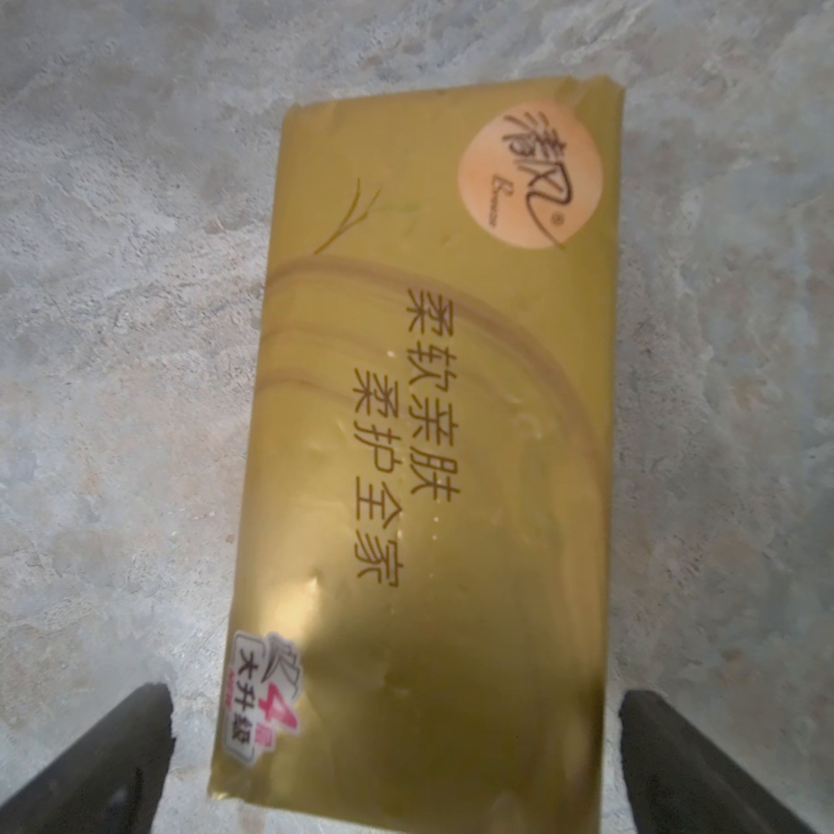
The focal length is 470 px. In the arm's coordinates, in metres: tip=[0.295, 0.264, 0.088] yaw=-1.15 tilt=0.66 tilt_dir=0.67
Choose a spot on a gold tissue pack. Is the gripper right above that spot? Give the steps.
Gold tissue pack: pixel (415, 667)
Spot straight below the gripper: (394, 708)
Offset right in the image ≈ 0.004 m
Offset up in the image ≈ 0.008 m
Image right, in the arm's axes = (cos(yaw), sin(yaw)) = (cos(-1.15), sin(-1.15)) = (0.408, -0.913)
Image up, in the arm's axes = (-sin(yaw), cos(yaw)) = (0.913, 0.408)
Move = offset right × image right + offset up × image up = 0.004 × (0.408, -0.913) + 0.008 × (0.913, 0.408) = (0.009, 0.000) m
Goal = tip + move = (0.295, 0.264) + (0.009, 0.000) = (0.304, 0.264) m
Distance to move = √(0.009² + 0.000²) = 0.009 m
Lined up (within 0.02 m)? 0.009 < 0.02, so yes
